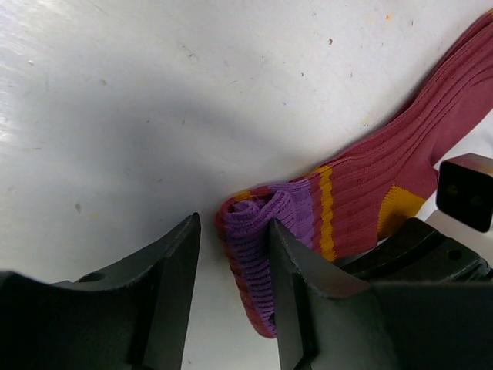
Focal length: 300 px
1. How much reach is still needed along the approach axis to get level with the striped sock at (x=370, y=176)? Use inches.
2.0
